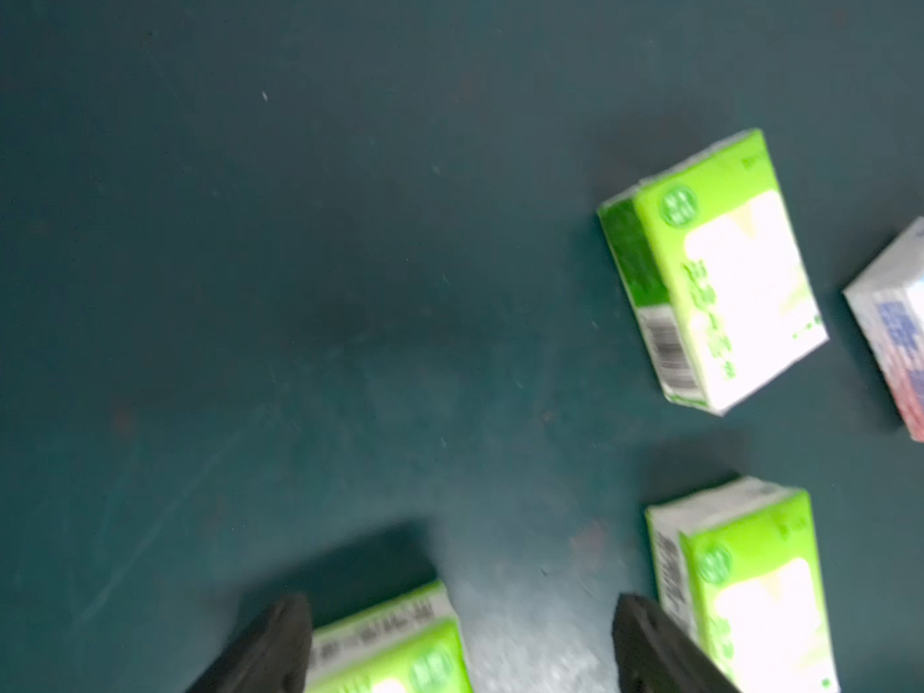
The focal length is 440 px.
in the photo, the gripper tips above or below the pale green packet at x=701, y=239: Below.
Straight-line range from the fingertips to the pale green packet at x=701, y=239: 124 mm.
